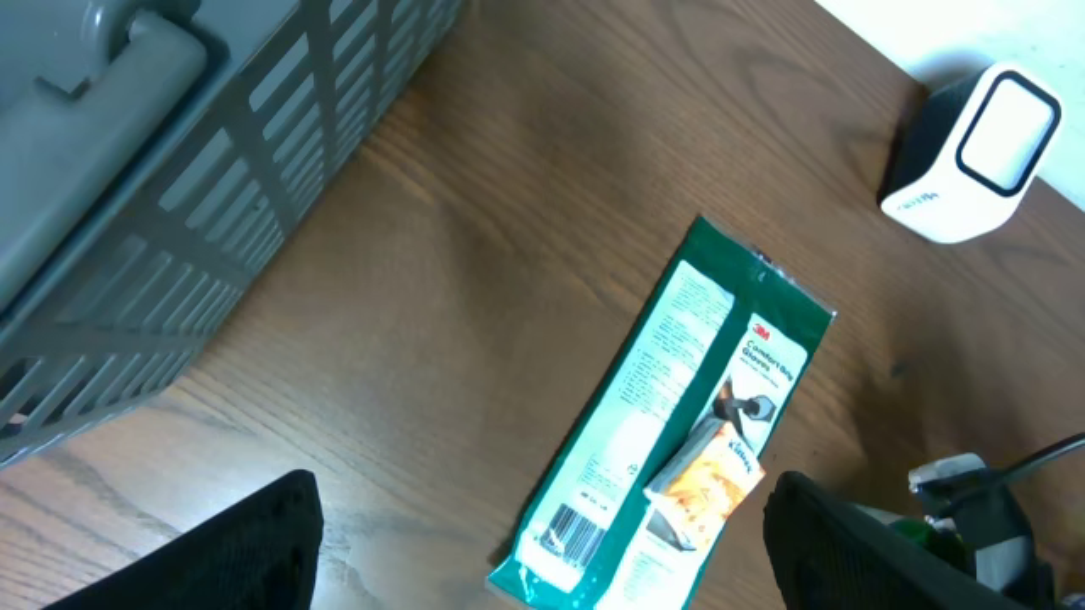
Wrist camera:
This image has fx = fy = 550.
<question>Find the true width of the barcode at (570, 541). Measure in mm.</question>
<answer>Best guess: 36 millimetres.</answer>
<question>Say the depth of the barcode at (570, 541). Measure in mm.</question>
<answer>Approximately 360 millimetres.</answer>
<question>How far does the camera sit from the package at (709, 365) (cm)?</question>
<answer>The depth is 40.4 centimetres.</answer>
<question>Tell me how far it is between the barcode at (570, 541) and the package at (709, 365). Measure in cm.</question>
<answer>About 15.8 centimetres, straight-line.</answer>
